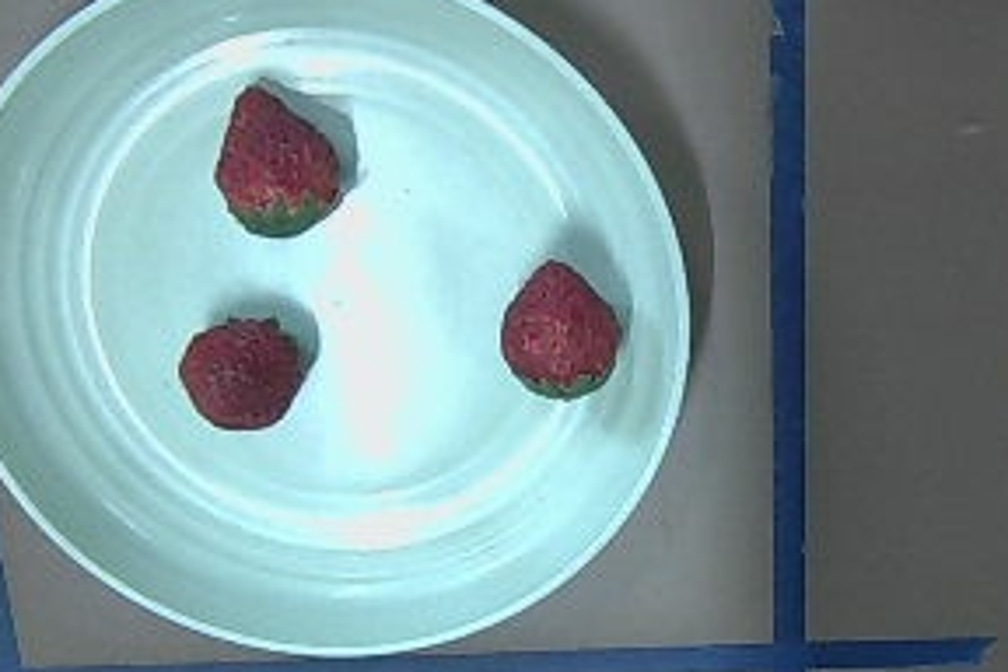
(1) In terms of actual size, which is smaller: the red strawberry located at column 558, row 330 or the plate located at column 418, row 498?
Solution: red strawberry
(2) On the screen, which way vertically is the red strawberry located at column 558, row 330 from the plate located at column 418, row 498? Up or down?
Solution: up
